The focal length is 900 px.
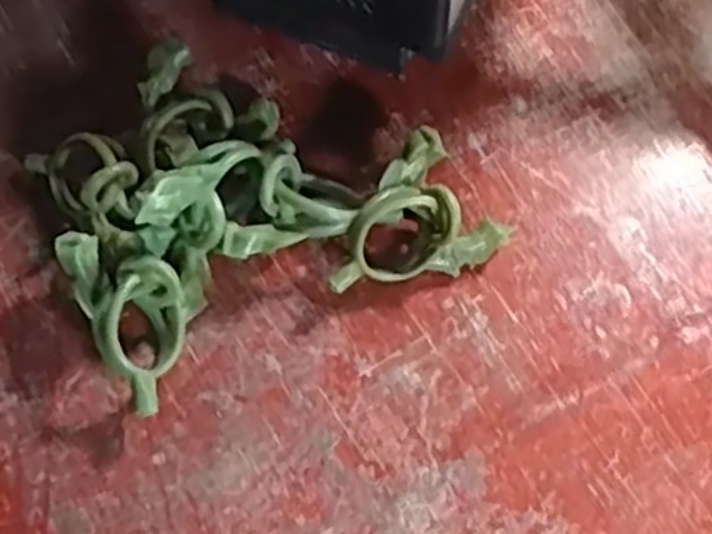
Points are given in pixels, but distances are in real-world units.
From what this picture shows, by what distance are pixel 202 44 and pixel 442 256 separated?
0.097m

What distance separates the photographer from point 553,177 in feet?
0.809

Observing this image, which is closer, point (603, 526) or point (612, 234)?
point (603, 526)

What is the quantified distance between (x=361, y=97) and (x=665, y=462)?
127 millimetres

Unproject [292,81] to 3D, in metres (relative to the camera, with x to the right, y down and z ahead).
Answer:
(-0.018, -0.053, 0.259)

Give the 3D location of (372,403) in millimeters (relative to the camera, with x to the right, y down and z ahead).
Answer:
(4, 34, 223)

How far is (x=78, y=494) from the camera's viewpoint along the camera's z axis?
0.708 ft

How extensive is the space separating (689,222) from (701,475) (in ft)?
0.222

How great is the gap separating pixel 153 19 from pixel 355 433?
13.8 centimetres

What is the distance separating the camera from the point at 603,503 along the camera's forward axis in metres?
0.214

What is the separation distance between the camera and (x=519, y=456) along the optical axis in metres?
0.218

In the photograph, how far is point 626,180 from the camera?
24.6cm

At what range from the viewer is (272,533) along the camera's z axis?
21.2cm

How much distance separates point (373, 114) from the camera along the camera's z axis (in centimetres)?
25.4

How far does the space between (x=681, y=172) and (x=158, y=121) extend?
0.142 metres

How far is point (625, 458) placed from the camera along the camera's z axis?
0.218 m

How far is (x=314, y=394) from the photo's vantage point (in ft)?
0.734

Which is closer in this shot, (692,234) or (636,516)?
(636,516)

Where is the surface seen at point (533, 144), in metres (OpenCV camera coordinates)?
(0.050, -0.034, 0.251)

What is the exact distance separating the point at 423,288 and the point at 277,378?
0.146 feet
